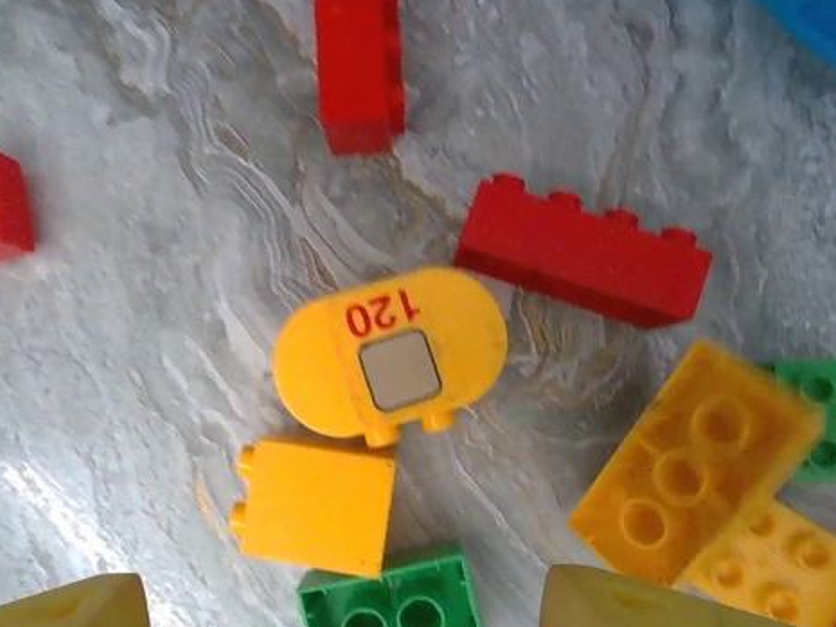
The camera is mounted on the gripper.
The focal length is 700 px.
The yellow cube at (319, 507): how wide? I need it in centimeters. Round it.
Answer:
4 cm
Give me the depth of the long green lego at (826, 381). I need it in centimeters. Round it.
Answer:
18 cm
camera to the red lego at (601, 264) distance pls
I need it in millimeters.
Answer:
184 mm
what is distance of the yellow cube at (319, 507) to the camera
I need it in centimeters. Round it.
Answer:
19 cm
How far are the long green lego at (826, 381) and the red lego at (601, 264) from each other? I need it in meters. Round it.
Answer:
0.07 m
